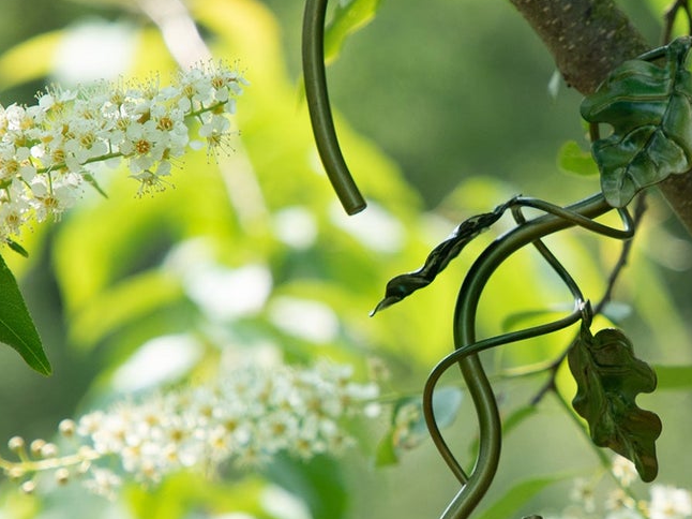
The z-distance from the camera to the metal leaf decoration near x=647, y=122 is 610 millimeters.
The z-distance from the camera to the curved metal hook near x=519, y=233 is 603 millimeters.
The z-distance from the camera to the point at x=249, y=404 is 863 millimeters.
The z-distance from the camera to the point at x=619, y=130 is 614 millimeters.
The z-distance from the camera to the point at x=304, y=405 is 866 millimeters.
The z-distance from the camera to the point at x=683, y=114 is 602 millimeters.
